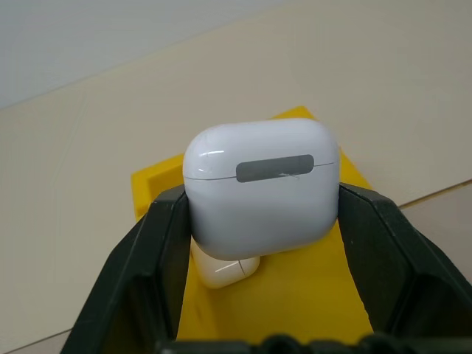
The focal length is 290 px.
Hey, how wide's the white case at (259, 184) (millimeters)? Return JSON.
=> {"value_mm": 48}
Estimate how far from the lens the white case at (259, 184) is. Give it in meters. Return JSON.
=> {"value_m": 0.08}
